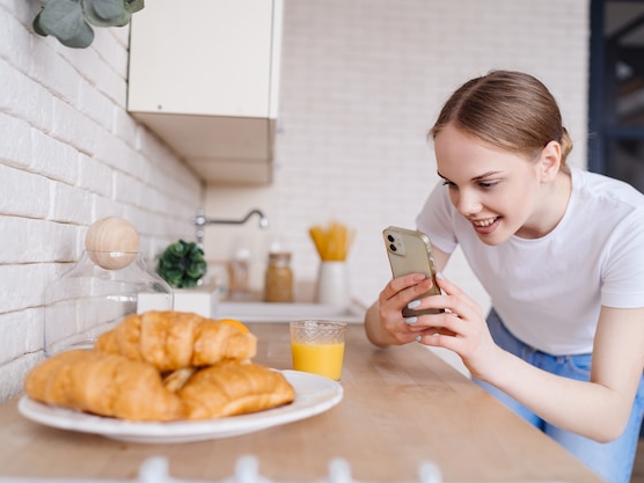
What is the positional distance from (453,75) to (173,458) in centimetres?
353

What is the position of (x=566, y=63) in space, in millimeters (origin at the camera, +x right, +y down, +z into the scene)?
(1409, -1026, 3923)

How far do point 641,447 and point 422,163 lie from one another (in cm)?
204

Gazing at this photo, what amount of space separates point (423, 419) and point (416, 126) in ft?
10.3

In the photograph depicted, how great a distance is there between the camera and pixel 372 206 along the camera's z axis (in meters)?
3.85

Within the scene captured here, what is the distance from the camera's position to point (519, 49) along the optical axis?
154 inches

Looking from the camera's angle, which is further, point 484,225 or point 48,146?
point 484,225

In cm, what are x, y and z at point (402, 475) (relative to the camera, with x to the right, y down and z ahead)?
(8, 22, 65)

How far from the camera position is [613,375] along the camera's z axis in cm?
112

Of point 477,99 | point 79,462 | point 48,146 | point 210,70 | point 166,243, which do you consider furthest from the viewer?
point 166,243

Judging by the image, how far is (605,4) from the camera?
4.12m

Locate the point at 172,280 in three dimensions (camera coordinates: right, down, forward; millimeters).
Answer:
(-377, 99, 1718)

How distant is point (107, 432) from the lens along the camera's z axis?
2.17ft

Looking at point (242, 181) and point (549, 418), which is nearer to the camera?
point (549, 418)

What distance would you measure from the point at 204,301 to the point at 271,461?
86 cm

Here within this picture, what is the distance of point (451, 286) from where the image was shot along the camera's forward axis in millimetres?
1077

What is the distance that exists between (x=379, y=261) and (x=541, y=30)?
5.32ft

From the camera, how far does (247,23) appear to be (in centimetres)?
154

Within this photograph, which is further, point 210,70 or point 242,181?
point 242,181

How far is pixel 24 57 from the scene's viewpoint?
920mm

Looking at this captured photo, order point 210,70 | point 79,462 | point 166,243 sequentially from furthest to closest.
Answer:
point 166,243 → point 210,70 → point 79,462

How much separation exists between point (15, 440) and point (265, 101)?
101 cm

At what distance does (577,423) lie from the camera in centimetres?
107
